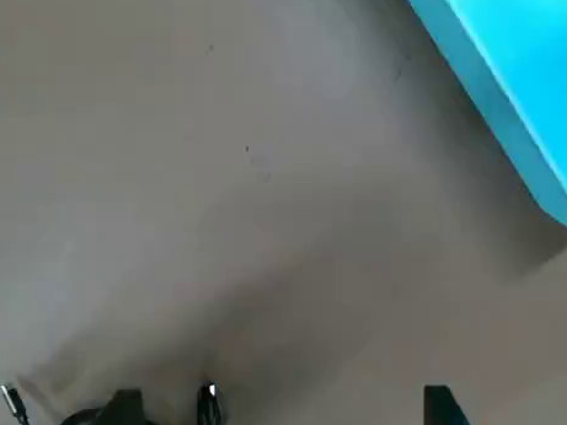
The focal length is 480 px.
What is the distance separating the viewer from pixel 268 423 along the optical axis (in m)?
0.430

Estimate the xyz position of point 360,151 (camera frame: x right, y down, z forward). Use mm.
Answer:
(62, -48, 377)

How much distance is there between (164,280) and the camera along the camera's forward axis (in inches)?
16.23

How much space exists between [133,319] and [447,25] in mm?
340

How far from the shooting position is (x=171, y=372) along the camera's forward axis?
1.406 ft

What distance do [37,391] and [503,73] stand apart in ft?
1.592

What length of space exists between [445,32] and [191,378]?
13.75 inches

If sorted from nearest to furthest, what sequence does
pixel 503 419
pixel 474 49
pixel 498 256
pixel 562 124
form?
pixel 474 49
pixel 562 124
pixel 498 256
pixel 503 419

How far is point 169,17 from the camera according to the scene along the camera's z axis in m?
0.372

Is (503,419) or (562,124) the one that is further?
(503,419)

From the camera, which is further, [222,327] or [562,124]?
[222,327]

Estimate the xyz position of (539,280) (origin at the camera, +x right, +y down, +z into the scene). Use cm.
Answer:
(21.4, 5.7, 38.3)

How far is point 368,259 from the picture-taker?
39.3 centimetres

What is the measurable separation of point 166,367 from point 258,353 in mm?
85

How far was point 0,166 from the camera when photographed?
16.00 inches

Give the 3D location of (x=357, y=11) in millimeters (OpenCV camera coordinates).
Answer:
(56, -151, 358)

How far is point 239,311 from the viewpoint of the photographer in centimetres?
41.2

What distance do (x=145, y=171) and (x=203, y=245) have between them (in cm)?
7.6

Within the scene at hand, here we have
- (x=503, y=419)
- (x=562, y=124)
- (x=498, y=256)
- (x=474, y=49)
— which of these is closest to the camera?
(x=474, y=49)

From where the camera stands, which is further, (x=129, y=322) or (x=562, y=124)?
(x=129, y=322)

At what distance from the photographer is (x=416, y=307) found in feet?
1.301

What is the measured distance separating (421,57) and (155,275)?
28.0 cm

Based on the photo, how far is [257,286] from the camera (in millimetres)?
406
